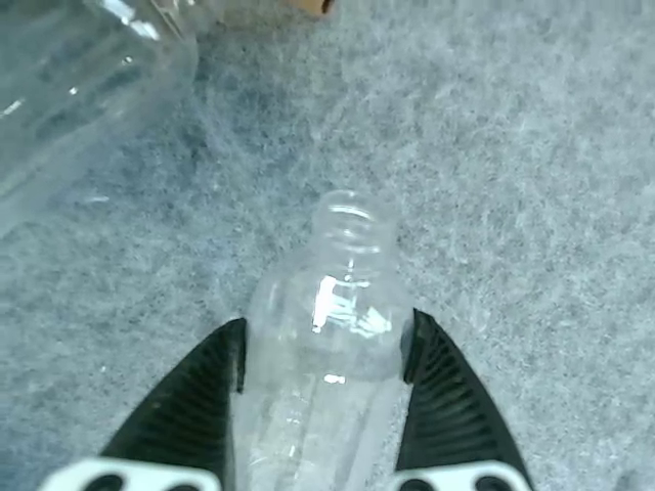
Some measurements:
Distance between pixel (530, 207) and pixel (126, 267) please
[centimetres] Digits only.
15.0
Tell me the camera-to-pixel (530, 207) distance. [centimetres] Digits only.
18.0
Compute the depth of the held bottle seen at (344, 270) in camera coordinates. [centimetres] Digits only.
14.8
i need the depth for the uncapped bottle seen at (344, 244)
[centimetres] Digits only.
15.2
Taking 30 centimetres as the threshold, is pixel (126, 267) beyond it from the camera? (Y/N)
N
